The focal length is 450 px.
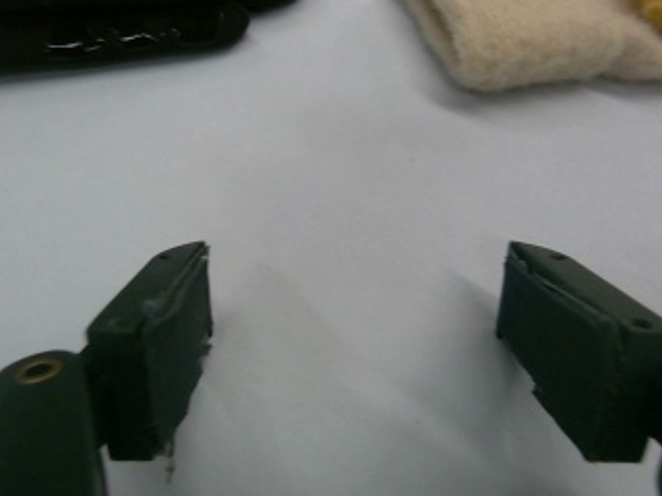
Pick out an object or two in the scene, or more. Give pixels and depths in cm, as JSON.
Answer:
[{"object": "cream glove", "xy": [545, 42], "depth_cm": 13.1}]

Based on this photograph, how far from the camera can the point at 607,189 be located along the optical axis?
0.131 m

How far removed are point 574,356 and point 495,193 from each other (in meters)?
0.067

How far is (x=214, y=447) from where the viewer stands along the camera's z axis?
0.095m

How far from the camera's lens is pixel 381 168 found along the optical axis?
132 mm

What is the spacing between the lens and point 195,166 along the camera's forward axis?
131 millimetres

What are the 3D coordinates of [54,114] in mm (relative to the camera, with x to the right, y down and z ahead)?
(-88, -43, 140)

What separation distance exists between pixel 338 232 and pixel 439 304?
32mm

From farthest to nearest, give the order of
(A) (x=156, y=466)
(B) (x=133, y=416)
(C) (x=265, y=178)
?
(C) (x=265, y=178)
(A) (x=156, y=466)
(B) (x=133, y=416)

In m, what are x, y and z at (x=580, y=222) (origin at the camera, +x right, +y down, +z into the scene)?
(0.069, -0.007, 0.125)

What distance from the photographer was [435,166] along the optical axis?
13.3 cm

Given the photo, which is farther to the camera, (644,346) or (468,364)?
(468,364)

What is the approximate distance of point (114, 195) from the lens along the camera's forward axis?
0.411 ft

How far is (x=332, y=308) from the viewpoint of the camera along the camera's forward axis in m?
0.111

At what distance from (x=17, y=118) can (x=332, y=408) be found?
0.131 metres

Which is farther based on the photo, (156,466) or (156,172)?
(156,172)

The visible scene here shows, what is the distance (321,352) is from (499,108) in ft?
0.321

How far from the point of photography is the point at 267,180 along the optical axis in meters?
0.129
